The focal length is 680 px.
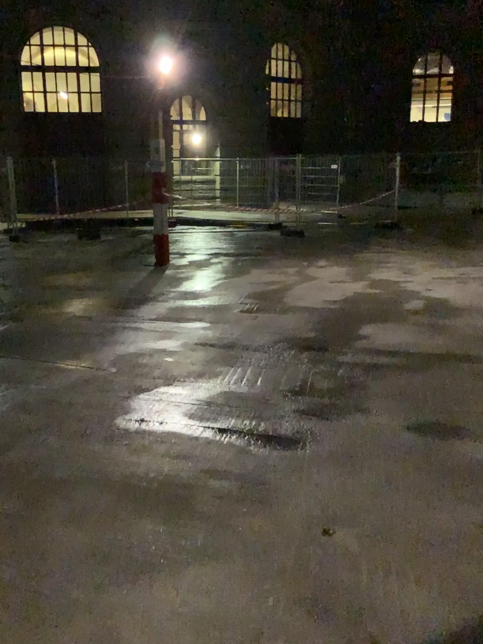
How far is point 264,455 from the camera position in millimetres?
3392

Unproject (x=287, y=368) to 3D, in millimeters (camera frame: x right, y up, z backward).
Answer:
(330, -339, -4955)

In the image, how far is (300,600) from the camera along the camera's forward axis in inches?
86.3

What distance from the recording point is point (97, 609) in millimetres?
2122

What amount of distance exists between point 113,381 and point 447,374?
2.30 m

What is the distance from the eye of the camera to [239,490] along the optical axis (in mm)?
2990

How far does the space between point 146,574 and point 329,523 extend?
2.55ft

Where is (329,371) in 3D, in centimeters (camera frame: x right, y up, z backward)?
(62, -36, -488)

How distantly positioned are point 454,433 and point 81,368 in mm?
2585

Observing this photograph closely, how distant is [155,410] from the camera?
159 inches

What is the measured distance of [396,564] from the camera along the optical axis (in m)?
2.40

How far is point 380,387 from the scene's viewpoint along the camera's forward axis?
4.53 m

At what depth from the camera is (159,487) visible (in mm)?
3005

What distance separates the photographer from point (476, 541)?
2561 millimetres

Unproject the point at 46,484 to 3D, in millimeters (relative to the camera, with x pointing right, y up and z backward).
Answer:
(-865, -721, -3000)
